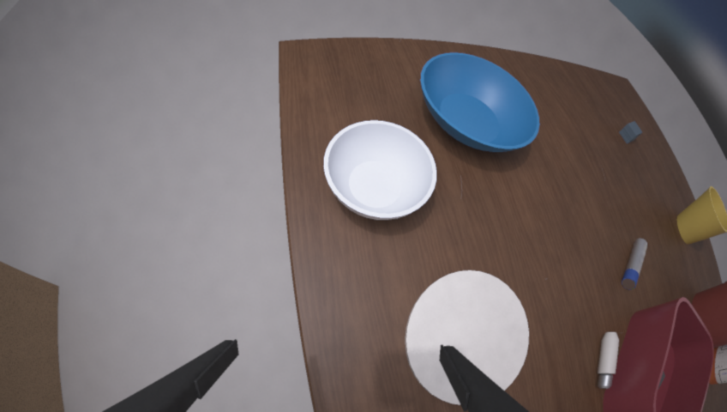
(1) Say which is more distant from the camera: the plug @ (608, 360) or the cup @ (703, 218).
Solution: The cup
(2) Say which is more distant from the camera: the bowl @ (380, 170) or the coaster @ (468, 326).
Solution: The bowl
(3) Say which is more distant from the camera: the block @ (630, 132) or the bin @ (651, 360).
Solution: The block
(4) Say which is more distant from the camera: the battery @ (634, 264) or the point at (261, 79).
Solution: The point at (261, 79)
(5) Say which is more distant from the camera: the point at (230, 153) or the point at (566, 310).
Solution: The point at (230, 153)
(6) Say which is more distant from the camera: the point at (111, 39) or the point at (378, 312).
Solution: The point at (111, 39)
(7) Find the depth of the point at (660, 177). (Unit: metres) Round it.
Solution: About 0.34 metres
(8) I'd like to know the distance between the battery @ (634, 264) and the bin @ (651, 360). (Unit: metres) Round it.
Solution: About 0.11 metres
